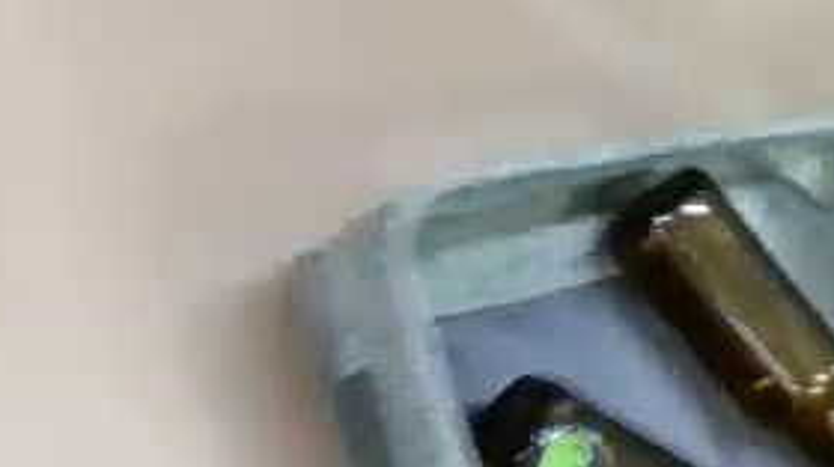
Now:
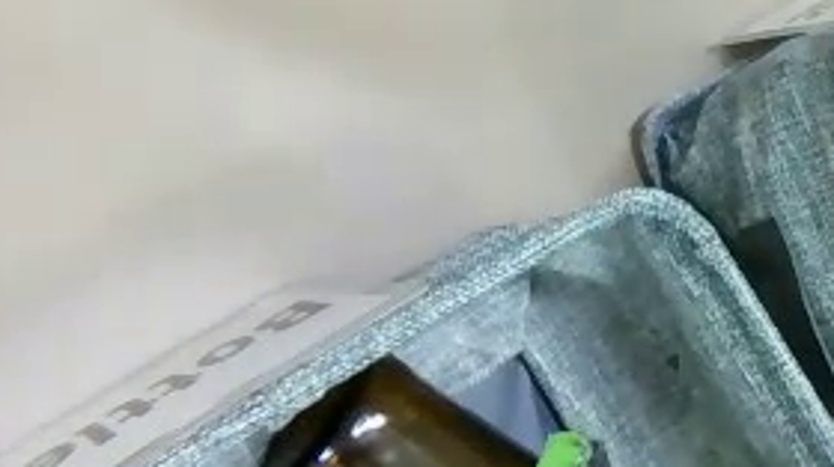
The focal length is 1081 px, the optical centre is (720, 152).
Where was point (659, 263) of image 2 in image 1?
out of view
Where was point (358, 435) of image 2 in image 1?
[686, 213]
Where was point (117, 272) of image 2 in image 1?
[515, 110]
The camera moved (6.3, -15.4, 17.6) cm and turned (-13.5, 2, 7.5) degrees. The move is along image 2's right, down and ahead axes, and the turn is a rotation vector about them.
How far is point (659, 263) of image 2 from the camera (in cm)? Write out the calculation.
In image 1: out of view, so can't triangulate
Depth by eye ≈ 34.0 cm
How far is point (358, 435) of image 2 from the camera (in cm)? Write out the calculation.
In image 1: (686, 213)
Lens distortion: too large to triangulate
Depth by eye ≈ 27.3 cm
